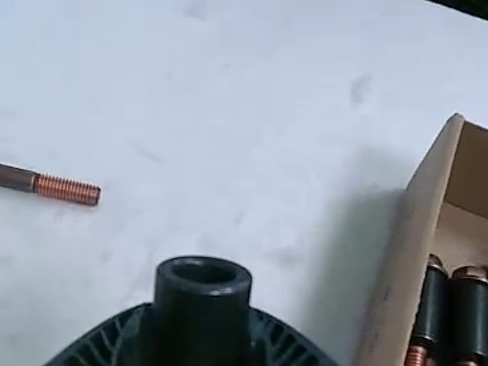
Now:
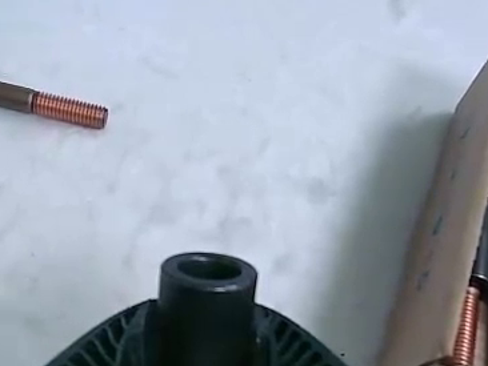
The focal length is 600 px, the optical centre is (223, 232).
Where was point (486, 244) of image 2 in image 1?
[431, 308]
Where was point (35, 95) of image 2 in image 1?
[36, 176]
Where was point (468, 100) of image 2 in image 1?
[416, 180]
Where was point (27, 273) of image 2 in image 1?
[27, 336]
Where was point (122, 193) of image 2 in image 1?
[112, 263]
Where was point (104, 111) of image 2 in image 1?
[97, 190]
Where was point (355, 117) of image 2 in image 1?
[319, 194]
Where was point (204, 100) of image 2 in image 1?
[186, 179]
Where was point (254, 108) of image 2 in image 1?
[230, 186]
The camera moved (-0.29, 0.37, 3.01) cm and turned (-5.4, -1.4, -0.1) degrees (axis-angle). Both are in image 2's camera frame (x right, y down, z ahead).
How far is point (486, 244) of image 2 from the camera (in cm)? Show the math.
Match in image 1: (431, 308)
Lens distortion: small
Corrected for the turn = (431, 308) rotated by (5.4, 1.4, 0.1) degrees = (446, 252)
Parallax in x = 446 − 486 = -40 px
Pixels from centre = 446 − 223 = 223 px
Depth = (focal length × move right − pixels from centre × move ahead) ÷ parallax = (600 × (-0.29) − 223 × 3.01) ÷ (-40) = (-174 − 671.23) ÷ (-40) = -845.23 ÷ (-40) = 21.1 cm
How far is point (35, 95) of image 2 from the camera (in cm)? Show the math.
Match in image 1: (36, 176)
Lens distortion: small
Corrected for the turn = (36, 176) rotated by (5.4, 1.4, 0.1) degrees = (50, 119)
Parallax in y = 119 − 95 = 24 px
Pixels from centre = 119 − 232 = -113 px
Depth = (focal length × move down − pixels from centre × move ahead) ÷ parallax = (600 × 0.37 − (-113) × 3.01) ÷ 24 = (222 − (-340.13)) ÷ 24 = 562.13 ÷ 24 = 23.4 cm
